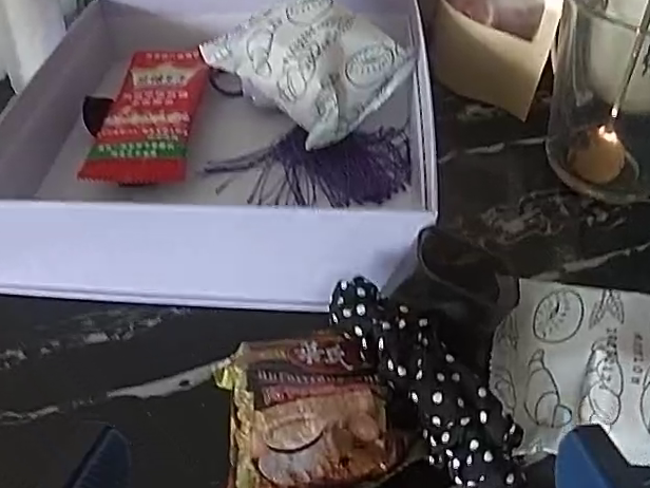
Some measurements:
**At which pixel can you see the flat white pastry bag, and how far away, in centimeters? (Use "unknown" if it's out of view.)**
x=617, y=372, 22.3 centimeters

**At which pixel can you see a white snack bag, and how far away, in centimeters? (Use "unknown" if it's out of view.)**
x=317, y=60, 34.2 centimeters

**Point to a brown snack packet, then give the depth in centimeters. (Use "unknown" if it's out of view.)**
x=306, y=446, 19.9 centimeters

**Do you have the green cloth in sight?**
no

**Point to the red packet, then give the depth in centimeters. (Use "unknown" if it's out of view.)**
x=145, y=118, 35.7 centimeters

